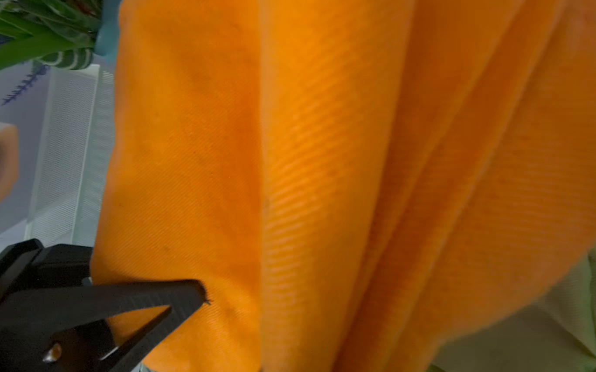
| farther item, the surface at <571, 97> vs the tan pants at <552, 343> | the tan pants at <552, 343> |
| the surface at <340, 355>-to-surface at <26, 328> depth gap | 82 millimetres |
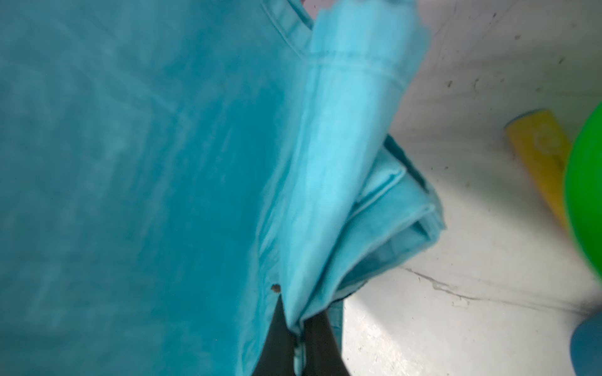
| farther item, the surface at <351, 91> vs the surface at <507, 232> | the surface at <507, 232> |
| the surface at <536, 200>-to-surface at <431, 140> depth gap | 52 millimetres |
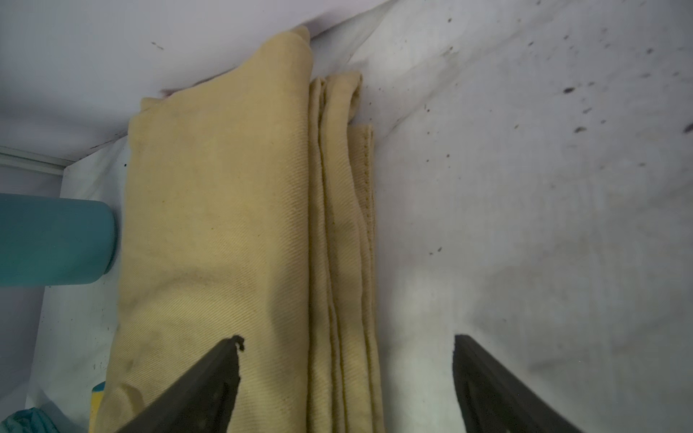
| farther item, the cloth at <225, 224> vs the surface at <243, 346> | the cloth at <225, 224> |
| the surface at <499, 377>-to-surface at <88, 134> depth gap | 273 millimetres |
